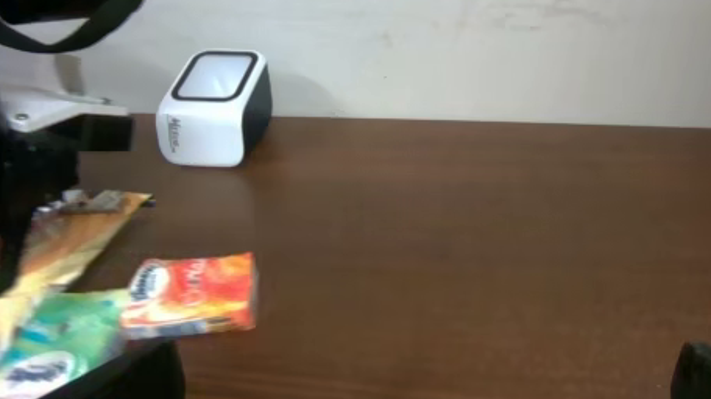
Q1. Is the orange packet located at (192,296) located at a straight-line distance of at most 50 centimetres from the gripper's fingertips? True or false?
A1. True

Q2. which side of the image does the green packet located at (67,338) need to move toward to line up with the gripper?
A2. right

